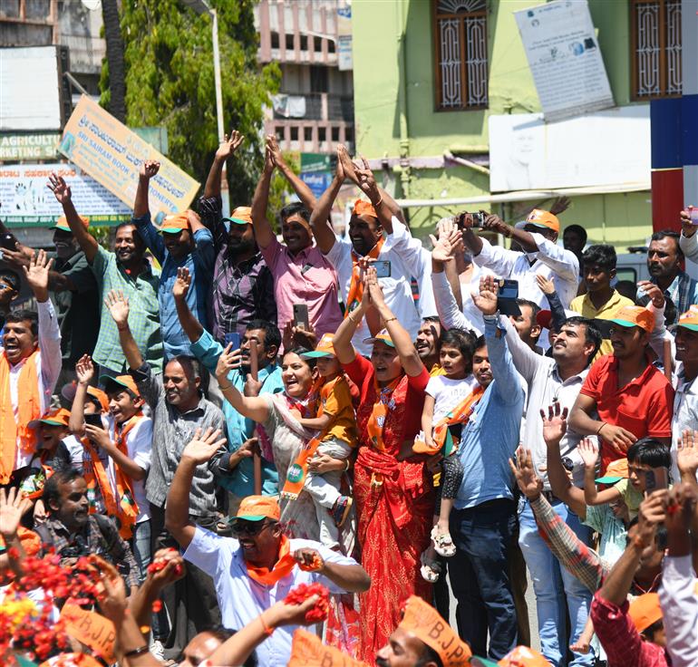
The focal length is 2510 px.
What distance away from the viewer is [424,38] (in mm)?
44750

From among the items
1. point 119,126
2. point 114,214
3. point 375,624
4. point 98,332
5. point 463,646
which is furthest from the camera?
point 114,214

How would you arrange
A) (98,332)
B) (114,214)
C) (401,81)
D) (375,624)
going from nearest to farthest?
(375,624)
(98,332)
(114,214)
(401,81)

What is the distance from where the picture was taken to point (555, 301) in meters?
15.6

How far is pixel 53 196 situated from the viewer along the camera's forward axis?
3678 cm

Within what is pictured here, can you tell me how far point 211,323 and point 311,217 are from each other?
4.03 ft

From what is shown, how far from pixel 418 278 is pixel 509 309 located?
3605 mm

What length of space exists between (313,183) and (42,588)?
5528 centimetres

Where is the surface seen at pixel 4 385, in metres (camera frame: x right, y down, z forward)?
(-2.16, 0.33, 15.79)

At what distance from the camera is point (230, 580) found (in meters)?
11.0

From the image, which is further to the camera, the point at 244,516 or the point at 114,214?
the point at 114,214

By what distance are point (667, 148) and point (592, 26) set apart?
75.4 ft

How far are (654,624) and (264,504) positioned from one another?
2328 millimetres

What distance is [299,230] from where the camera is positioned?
16422 millimetres

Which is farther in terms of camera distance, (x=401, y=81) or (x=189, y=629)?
(x=401, y=81)

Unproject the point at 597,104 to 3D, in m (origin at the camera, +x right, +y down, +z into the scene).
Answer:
(4.25, -3.91, 42.94)

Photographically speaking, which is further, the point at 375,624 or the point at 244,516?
the point at 375,624

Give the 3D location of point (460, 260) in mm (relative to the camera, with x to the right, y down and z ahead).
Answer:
(767, -504, 17359)

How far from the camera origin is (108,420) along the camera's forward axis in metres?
15.3

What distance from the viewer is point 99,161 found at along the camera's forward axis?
27.8m

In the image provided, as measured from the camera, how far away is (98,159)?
2775 cm

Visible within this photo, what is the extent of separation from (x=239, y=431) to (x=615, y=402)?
2902mm

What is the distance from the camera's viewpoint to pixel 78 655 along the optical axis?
9.14m
